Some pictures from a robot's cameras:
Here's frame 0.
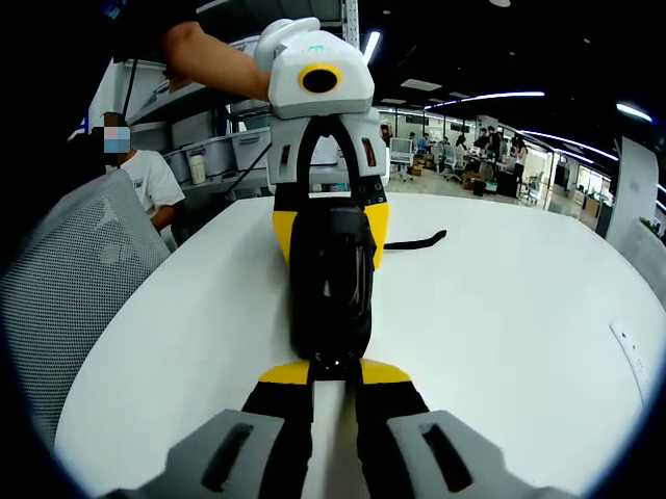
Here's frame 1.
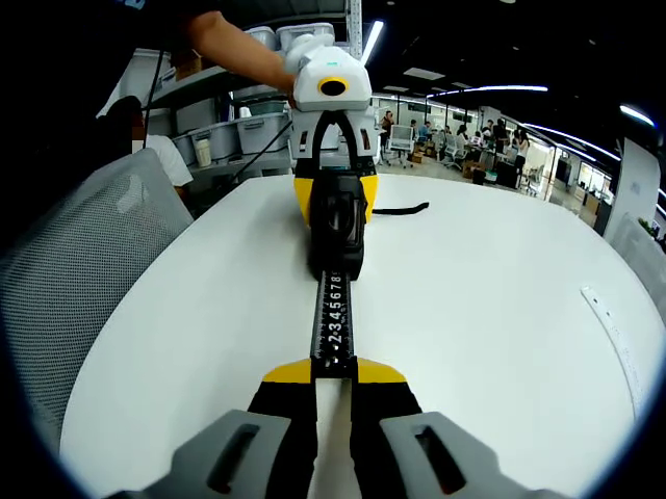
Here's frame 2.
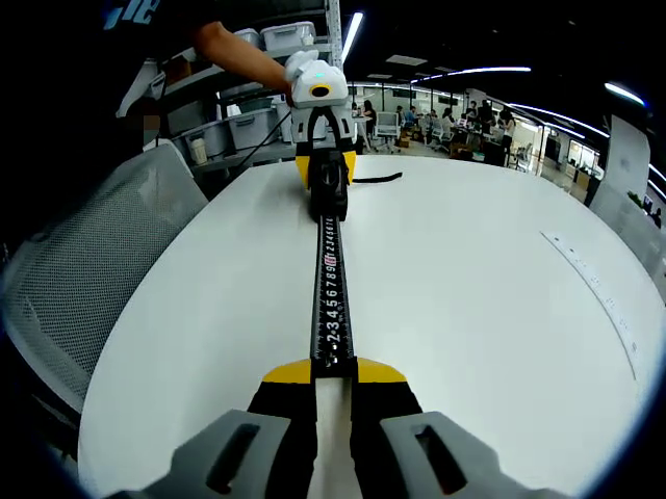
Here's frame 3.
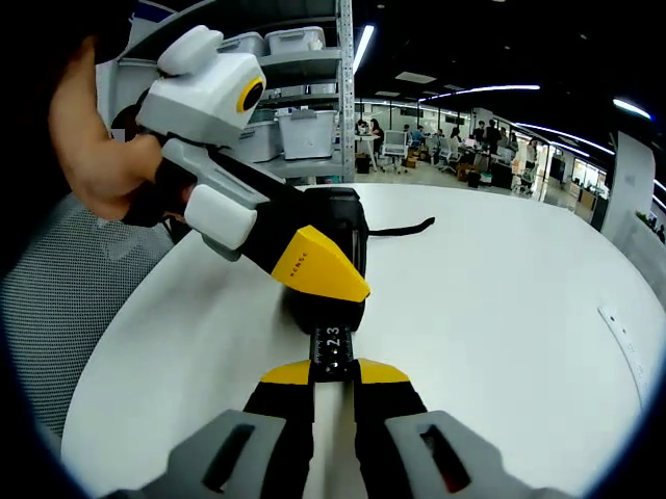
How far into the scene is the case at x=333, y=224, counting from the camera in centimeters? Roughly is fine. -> 12 centimetres.
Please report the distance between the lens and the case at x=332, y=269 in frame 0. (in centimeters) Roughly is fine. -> I'd say 11 centimetres.
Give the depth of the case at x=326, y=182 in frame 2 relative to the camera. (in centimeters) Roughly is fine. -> 24 centimetres or so.
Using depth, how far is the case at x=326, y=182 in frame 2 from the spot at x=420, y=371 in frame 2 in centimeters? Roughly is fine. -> Best guess: 21 centimetres.
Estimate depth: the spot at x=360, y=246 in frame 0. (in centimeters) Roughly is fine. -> 11 centimetres.
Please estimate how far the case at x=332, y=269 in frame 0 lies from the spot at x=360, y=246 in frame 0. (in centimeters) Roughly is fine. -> 2 centimetres or so.
